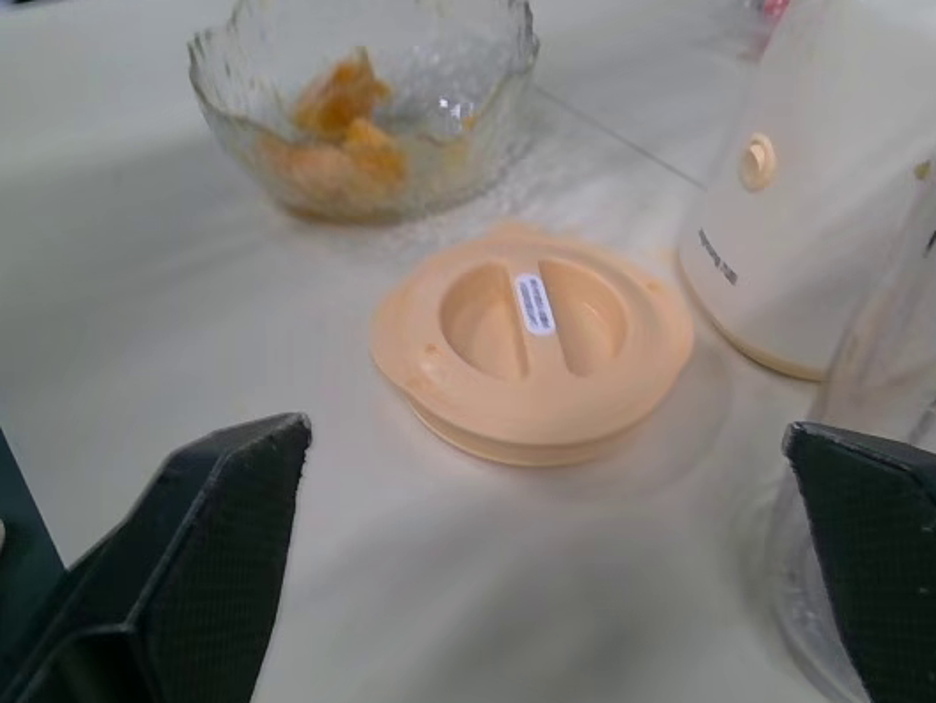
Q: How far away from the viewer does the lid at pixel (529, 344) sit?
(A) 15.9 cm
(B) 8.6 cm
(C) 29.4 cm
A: C
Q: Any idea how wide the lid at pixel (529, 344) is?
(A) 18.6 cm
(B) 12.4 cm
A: B
